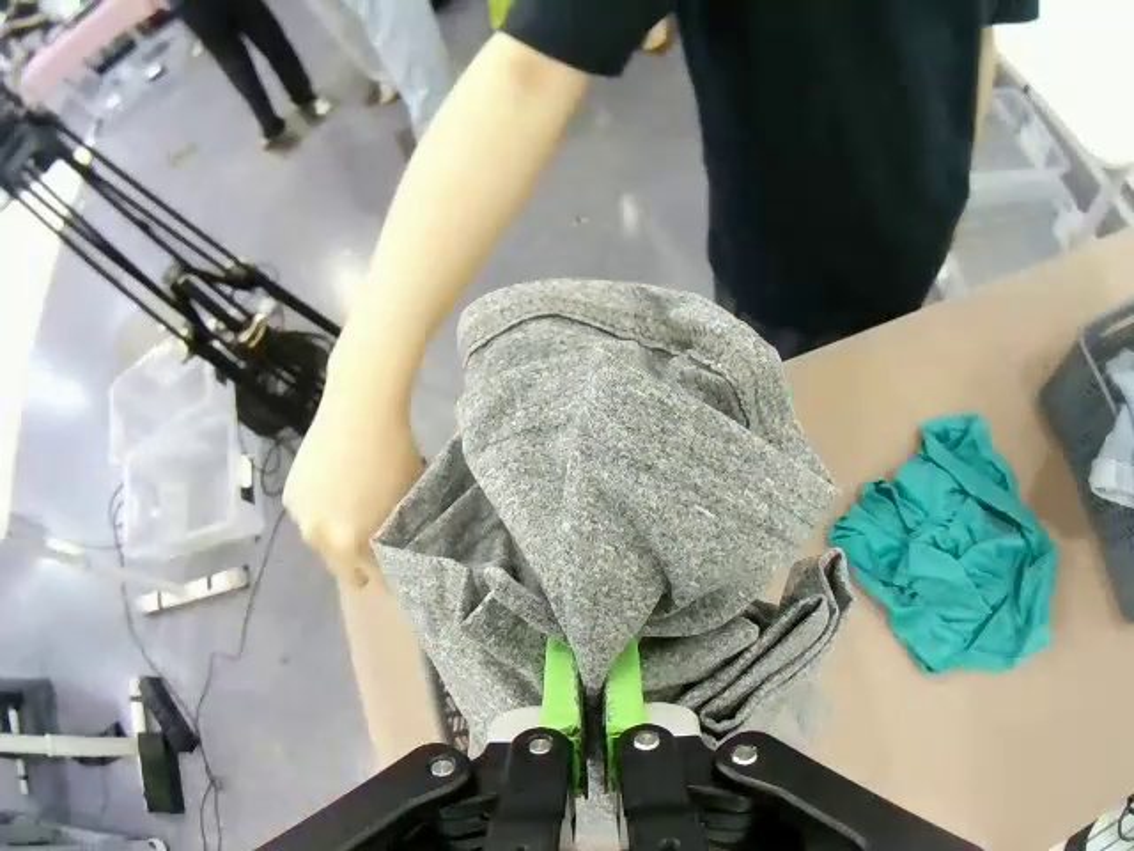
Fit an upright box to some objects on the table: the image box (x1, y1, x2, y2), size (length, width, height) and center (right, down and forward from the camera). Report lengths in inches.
teal cloth: [831, 415, 1058, 672], [9.3, 7.9, 2.6], [14.6, 4.6, 19.5] in

